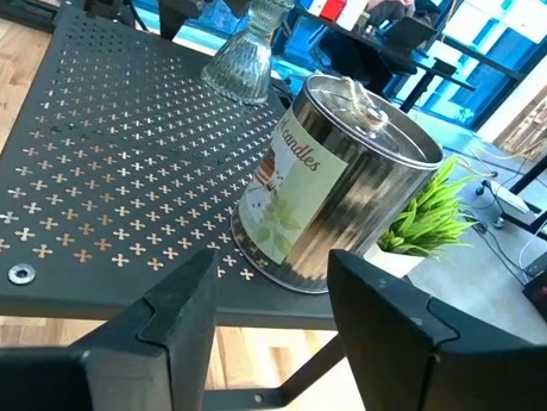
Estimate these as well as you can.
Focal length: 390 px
<question>How long is the lidded silver tin in actual size?
[A] 22.1 centimeters
[B] 11.4 centimeters</question>
<answer>[B]</answer>
<question>width check, the lidded silver tin vs 3.2 centimeters: is it wider
[A] No
[B] Yes</question>
<answer>[B]</answer>
